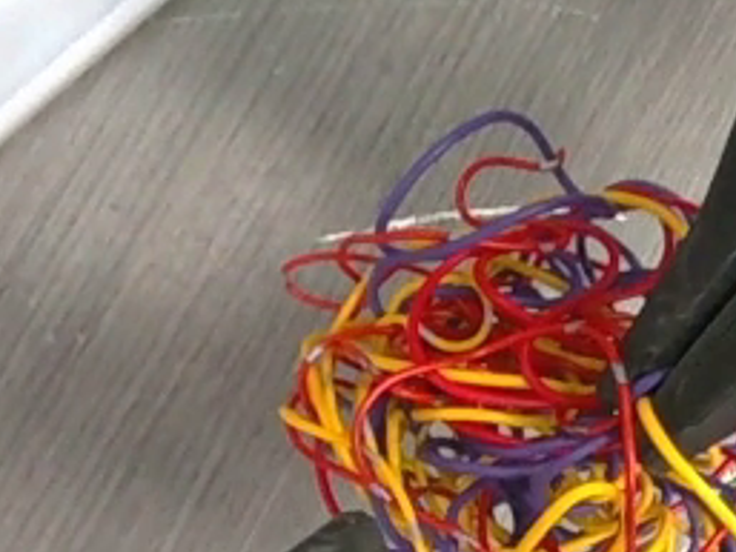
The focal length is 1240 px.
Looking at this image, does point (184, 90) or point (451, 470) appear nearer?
point (451, 470)

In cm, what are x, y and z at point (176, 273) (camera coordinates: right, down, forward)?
(-4.3, 0.0, 30.5)

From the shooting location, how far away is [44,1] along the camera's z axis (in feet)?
0.86

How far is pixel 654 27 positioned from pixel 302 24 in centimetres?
9.2

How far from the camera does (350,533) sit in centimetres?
13.8

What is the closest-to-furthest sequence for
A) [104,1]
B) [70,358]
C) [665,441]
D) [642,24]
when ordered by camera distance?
[665,441] → [104,1] → [70,358] → [642,24]

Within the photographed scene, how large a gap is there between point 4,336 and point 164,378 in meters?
0.04

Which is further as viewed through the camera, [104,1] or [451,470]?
[104,1]

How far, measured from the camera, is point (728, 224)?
0.492 ft

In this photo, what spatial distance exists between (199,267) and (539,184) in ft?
0.29

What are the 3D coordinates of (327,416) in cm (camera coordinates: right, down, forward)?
(-0.6, 2.2, 19.4)

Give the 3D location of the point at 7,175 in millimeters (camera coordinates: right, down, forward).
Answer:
(-79, -22, 299)

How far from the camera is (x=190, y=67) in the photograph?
1.005 feet

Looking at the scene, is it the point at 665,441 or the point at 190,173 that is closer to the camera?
the point at 665,441

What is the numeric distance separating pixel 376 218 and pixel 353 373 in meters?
0.11

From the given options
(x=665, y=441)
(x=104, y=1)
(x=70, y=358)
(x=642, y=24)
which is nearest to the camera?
(x=665, y=441)

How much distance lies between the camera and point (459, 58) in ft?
1.04

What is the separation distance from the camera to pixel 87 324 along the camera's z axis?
30.1cm

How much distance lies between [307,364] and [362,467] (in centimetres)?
1.9

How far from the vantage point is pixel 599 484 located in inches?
6.91

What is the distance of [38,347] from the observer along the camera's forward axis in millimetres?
299

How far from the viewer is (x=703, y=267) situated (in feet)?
0.51

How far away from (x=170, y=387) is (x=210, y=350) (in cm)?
1.3
